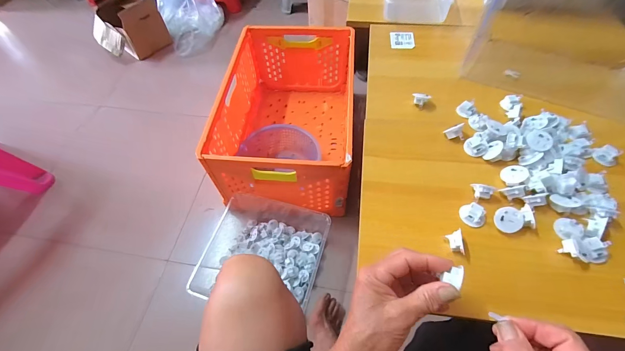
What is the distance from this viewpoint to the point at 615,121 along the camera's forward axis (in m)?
0.47

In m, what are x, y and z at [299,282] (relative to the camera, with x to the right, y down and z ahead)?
(-0.037, 0.300, 0.801)

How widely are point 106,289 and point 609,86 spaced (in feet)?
5.31

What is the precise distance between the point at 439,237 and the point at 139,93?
1523mm

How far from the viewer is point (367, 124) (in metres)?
0.49

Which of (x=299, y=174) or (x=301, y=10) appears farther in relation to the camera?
(x=301, y=10)

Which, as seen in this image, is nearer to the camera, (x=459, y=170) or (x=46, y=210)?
(x=459, y=170)

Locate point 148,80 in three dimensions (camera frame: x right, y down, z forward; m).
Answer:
(-0.818, -0.475, 1.429)

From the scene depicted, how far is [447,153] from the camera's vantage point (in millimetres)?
455

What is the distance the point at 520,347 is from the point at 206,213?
94.8 cm

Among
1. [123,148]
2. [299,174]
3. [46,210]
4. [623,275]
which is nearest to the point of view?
[623,275]

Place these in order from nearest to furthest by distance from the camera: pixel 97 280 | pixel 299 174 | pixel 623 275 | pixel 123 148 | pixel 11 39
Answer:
pixel 623 275, pixel 299 174, pixel 97 280, pixel 123 148, pixel 11 39

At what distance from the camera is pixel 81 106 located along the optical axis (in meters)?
1.23

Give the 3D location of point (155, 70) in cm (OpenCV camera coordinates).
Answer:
(-78.5, -52.5, 144.0)

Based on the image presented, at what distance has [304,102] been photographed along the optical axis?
122.8 cm

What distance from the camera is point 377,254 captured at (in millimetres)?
376

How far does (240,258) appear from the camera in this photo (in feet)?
1.20

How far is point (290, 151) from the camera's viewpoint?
1.08 meters

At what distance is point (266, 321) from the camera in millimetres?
331

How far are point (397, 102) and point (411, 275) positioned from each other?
318mm

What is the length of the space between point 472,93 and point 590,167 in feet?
0.69

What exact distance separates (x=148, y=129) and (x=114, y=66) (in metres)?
0.34

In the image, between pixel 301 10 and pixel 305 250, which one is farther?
pixel 301 10
